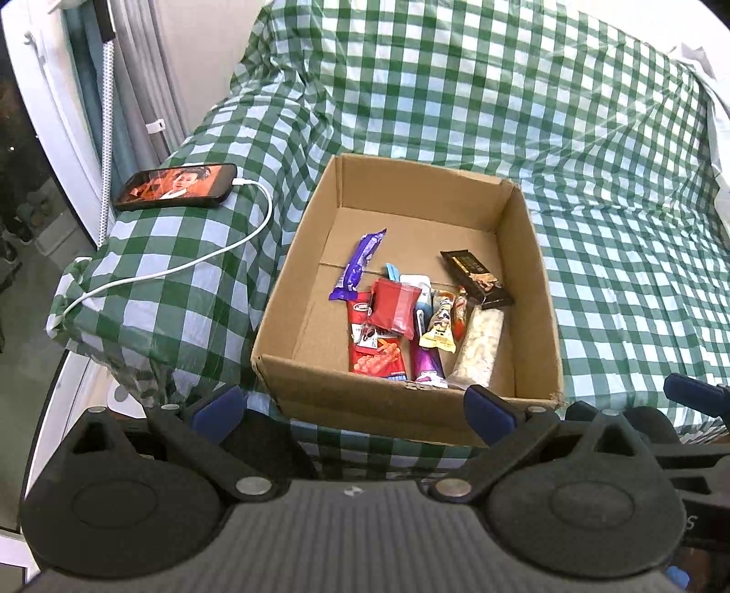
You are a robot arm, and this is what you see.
Is it the case that the point at (390,209) lies farther from the camera than the point at (64,286)?
(A) No
(B) Yes
Answer: B
Checking: how far is the point at (86,379) from the point at (64,286)?
(A) 0.847 m
(B) 1.795 m
Answer: A
please estimate depth for the point at (276,513)
(A) 0.077 m
(B) 0.050 m
(C) 0.033 m
(D) 0.118 m
Answer: B
0.5 m: is the point at (268,352) farther than that from the camera?
(A) Yes
(B) No
Answer: B
How far away from the viewer does the point at (403,45) sit?
(A) 2.062 m
(B) 0.557 m
(C) 1.071 m
Answer: B
Tell me the distance from the viewpoint to the point at (86,379).
(A) 0.578 m
(B) 0.828 m
(C) 1.187 m
(D) 1.702 m
Answer: B
Guess how far the point at (335,122) is from the lens.
(A) 0.646 m
(B) 0.958 m
Answer: A
Using depth, how far is the point at (335,122) from the point at (268,352)?
(A) 0.549 m
(B) 0.830 m
(C) 0.363 m
Answer: A
